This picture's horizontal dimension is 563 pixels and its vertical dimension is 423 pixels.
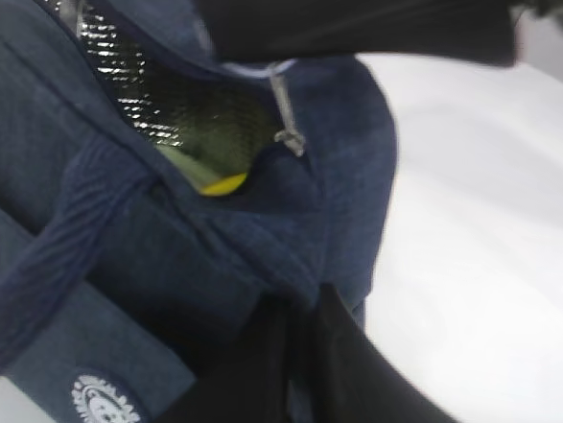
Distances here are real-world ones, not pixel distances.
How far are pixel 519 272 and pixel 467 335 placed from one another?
75mm

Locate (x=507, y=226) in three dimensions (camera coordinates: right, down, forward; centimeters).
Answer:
(17.0, 1.1, 35.4)

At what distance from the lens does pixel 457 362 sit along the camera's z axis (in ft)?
0.86

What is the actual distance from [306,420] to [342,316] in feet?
0.08

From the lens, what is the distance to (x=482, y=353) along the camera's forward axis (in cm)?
27.1

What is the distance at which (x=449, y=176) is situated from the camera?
0.39m

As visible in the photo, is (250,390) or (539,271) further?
(539,271)

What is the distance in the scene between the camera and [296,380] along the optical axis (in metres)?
0.10

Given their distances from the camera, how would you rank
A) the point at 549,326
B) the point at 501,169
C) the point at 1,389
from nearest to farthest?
the point at 1,389
the point at 549,326
the point at 501,169

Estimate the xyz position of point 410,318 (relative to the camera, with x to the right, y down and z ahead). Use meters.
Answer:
(0.075, 0.063, 0.279)

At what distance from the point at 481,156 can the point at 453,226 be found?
0.354 feet

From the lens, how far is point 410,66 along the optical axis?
52.1 cm

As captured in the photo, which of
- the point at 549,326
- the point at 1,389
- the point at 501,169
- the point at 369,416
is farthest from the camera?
the point at 501,169

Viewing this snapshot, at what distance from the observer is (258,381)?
0.08 m

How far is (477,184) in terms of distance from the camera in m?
0.39

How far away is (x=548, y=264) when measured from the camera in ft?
1.09

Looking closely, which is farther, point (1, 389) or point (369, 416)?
point (1, 389)

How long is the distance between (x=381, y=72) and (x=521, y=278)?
270mm

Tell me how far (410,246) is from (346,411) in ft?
0.87

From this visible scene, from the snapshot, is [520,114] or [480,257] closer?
[480,257]

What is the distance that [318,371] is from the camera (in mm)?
88

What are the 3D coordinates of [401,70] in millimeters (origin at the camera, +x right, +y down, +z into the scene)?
(131, -154, 511)

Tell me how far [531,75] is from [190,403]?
2.005 feet
